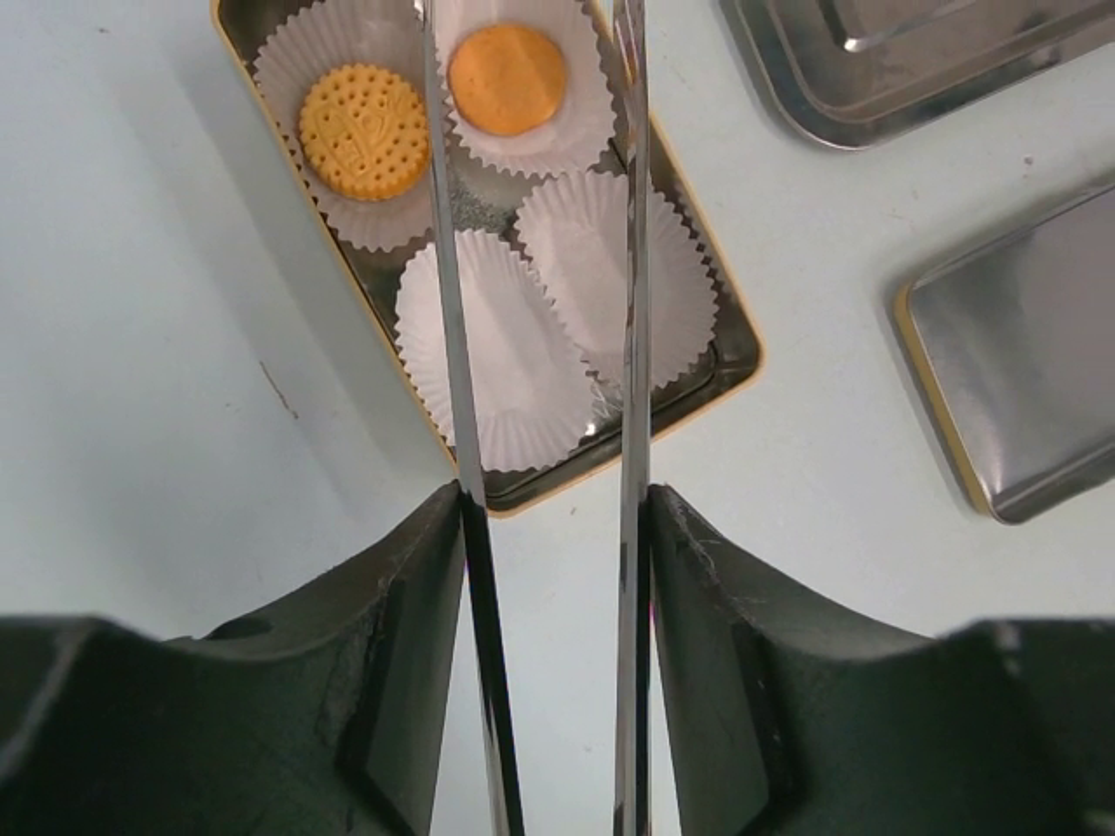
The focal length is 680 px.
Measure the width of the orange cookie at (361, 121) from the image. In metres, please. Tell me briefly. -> The orange cookie at (361, 121) has a width of 0.046 m.
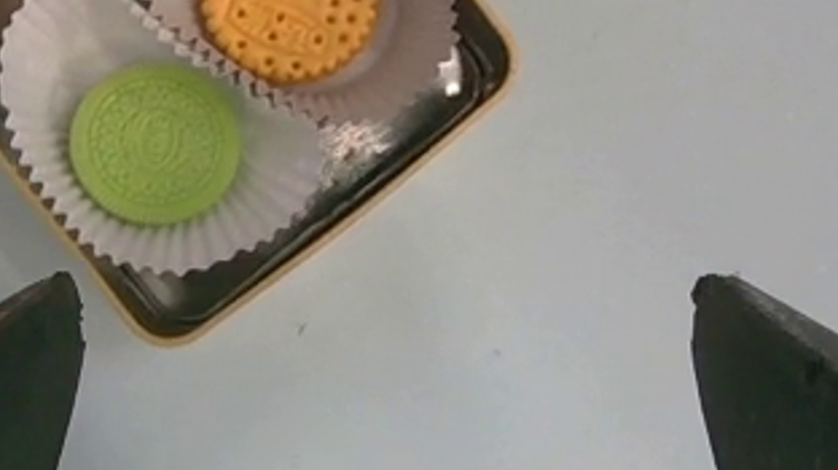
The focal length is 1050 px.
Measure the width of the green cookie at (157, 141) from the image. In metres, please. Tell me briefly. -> The green cookie at (157, 141) has a width of 0.044 m.
